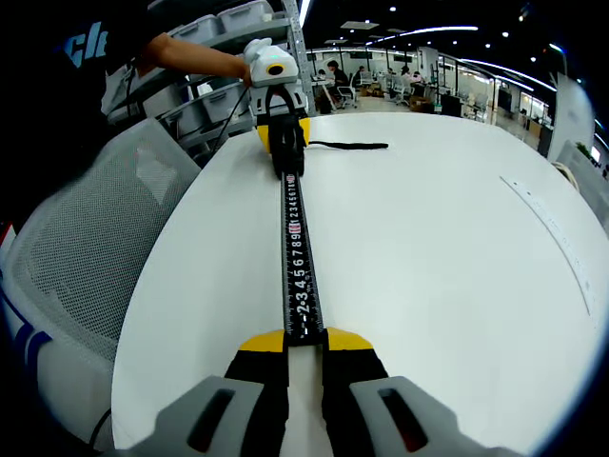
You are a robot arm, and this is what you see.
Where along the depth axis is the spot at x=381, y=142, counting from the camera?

Around 33.6 centimetres

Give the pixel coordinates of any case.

x=283, y=143

